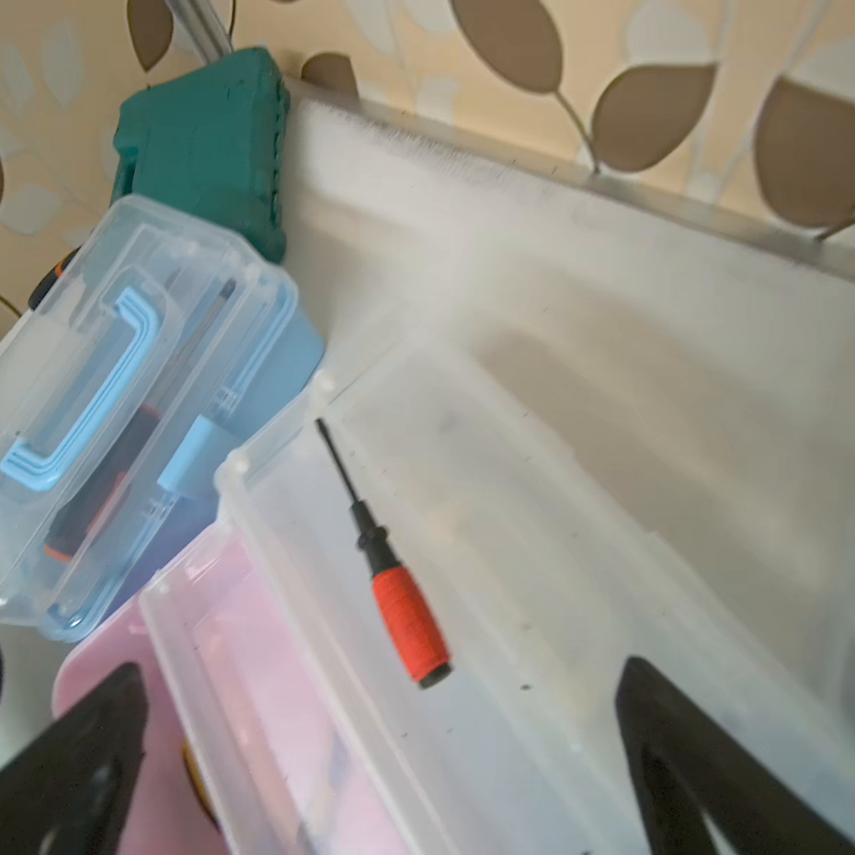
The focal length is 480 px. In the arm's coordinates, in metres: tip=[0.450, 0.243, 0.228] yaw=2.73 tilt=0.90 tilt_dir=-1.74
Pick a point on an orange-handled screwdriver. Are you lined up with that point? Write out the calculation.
Orange-handled screwdriver: at (405, 610)
Where the gripper would land if it went straight down: (437, 671)
Gap right in the picture ≈ -0.011 m
Gap up in the picture ≈ 0.020 m
Picture right, in the arm's axes = (cos(yaw), sin(yaw)) = (cos(2.73), sin(2.73)) = (-0.916, 0.400)
Picture up, in the arm's axes = (-sin(yaw), cos(yaw)) = (-0.400, -0.916)
Move = gap right × picture right + gap up × picture up = -0.011 × (-0.916, 0.400) + 0.020 × (-0.400, -0.916) = (0.002, -0.023) m
Target = tip + move = (0.450, 0.243) + (0.002, -0.023) = (0.452, 0.220) m
Length of the move = √(0.002² + (-0.023)²) = 0.023 m
Lined up (within 0.02 m)? 0.023 ≥ 0.02, so no
